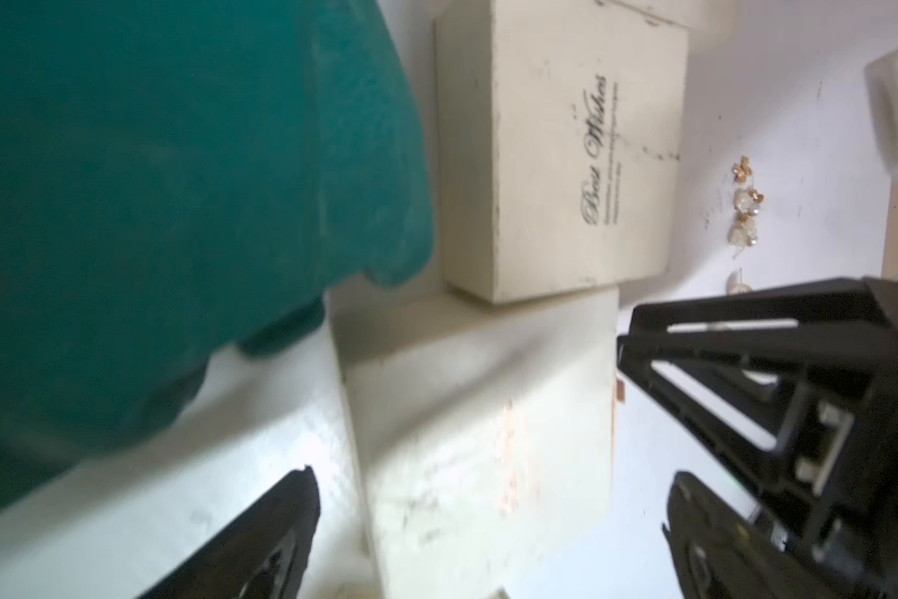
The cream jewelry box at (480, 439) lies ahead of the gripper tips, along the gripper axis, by 1.3 centimeters.
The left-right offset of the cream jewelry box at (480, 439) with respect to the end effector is 0.3 centimeters left.
